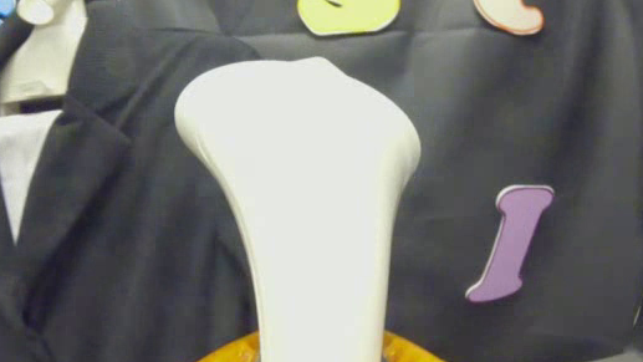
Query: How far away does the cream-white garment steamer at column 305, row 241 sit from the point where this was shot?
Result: 11.6 centimeters
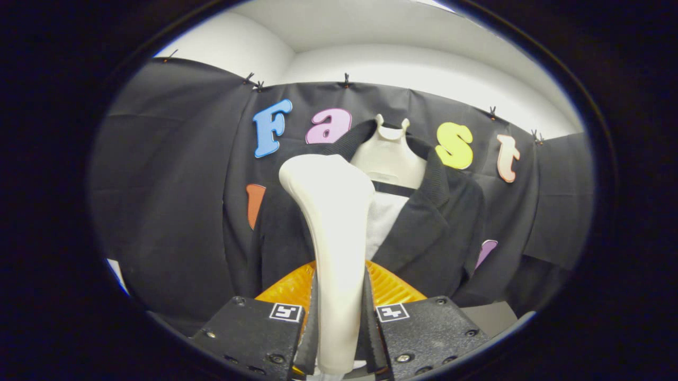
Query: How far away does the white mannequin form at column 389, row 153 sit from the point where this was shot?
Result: 25.6 centimeters
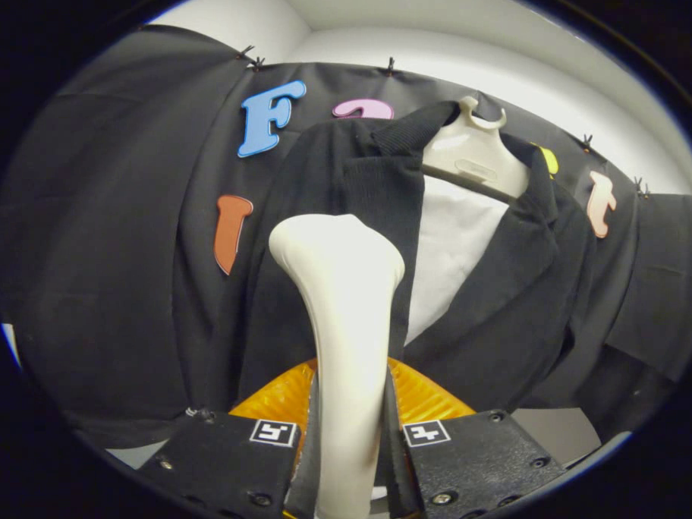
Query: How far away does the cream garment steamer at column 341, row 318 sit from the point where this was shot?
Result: 11.5 centimeters
